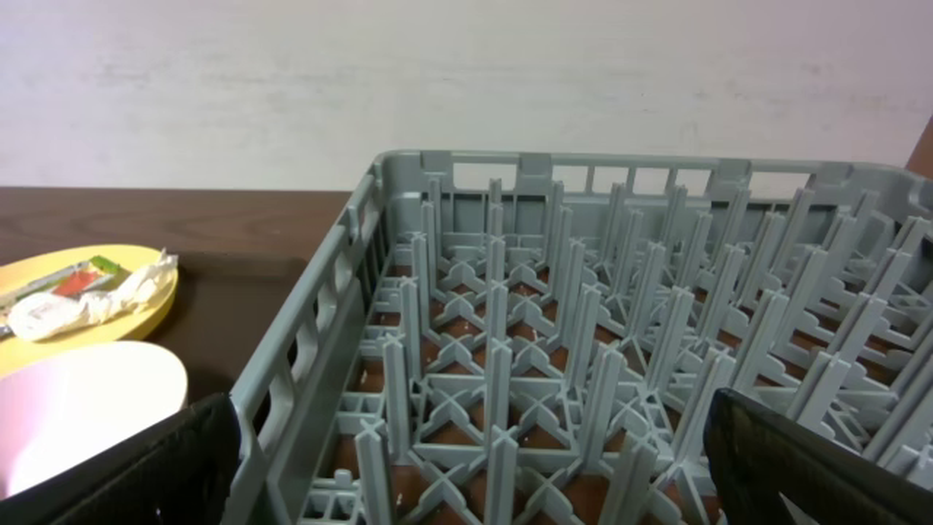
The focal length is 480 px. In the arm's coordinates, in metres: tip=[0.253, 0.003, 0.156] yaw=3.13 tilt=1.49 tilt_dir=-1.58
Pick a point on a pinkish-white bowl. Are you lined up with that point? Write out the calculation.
Pinkish-white bowl: pixel (102, 391)
Spot straight below the gripper: below the picture
Offset right in the picture: about -0.219 m
Offset up in the picture: about 0.141 m
Picture right, in the arm's axes = (cos(yaw), sin(yaw)) = (cos(3.13), sin(3.13)) = (-1.000, 0.012)
Picture up, in the arm's axes = (-sin(yaw), cos(yaw)) = (-0.012, -1.000)
Move = offset right * picture right + offset up * picture up = -0.219 * (-1.000, 0.012) + 0.141 * (-0.012, -1.000) = (0.217, -0.144) m
Goal = tip + move = (0.253, 0.003) + (0.217, -0.144) = (0.470, -0.141) m
Length of the move = sqrt(0.217^2 + (-0.144)^2) = 0.260 m
Lined up (within 0.02 m)? 0.260 >= 0.02, so no
